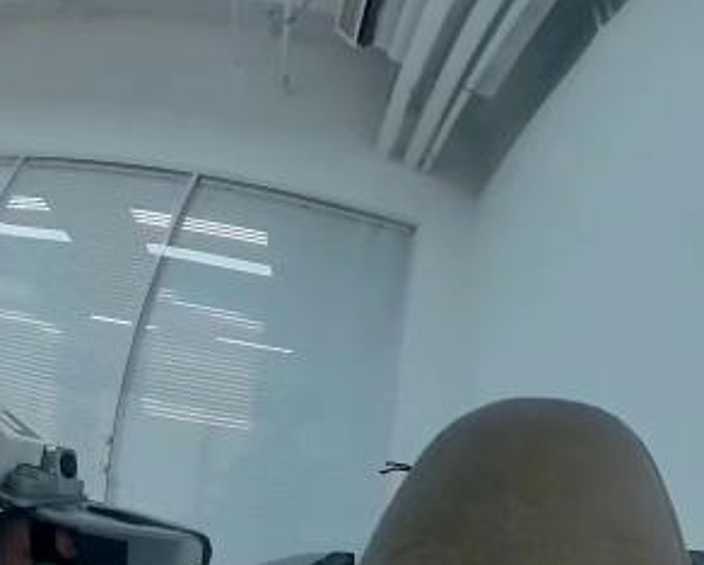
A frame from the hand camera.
### How far into the scene is the surface at [355, 177], counting from the camera, in cm? Answer in a sentence.
Relative to the camera, the surface at [355, 177] sits at a depth of 205 cm.

### How far into the scene is the surface at [644, 290], counting from the camera, in cm? Answer in a sentence.
Relative to the camera, the surface at [644, 290] sits at a depth of 55 cm.

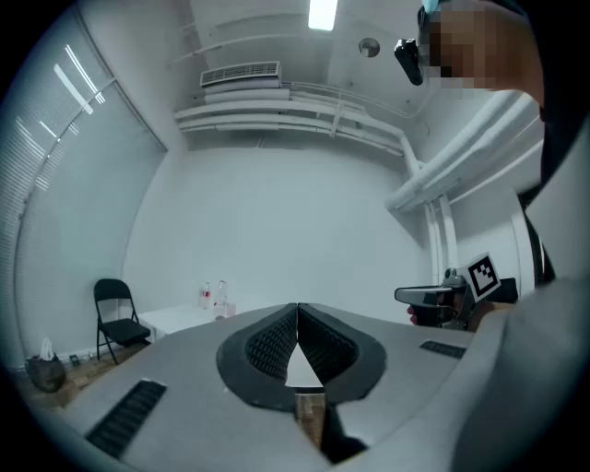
### How far into the scene is the surface at [346, 151], counting from the camera, in cm? Answer in a sentence.
Relative to the camera, the surface at [346, 151] sits at a depth of 170 cm.

### How far into the scene is the surface at [332, 212], counting from the camera, in cm? Answer in a sentence.
Relative to the camera, the surface at [332, 212] sits at a depth of 142 cm.

